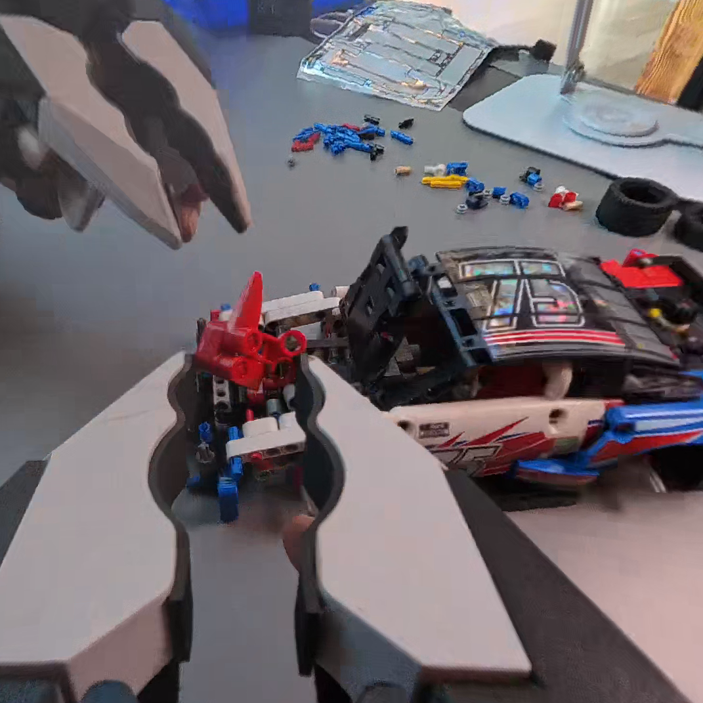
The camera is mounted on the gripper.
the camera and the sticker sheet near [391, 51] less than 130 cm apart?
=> Yep
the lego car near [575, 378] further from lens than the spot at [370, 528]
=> Yep
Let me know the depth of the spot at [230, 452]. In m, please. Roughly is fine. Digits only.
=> 0.21
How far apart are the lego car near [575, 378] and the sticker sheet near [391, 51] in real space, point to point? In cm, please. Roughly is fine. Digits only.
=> 51
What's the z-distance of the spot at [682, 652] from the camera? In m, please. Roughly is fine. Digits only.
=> 0.22
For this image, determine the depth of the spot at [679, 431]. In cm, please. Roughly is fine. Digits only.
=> 24
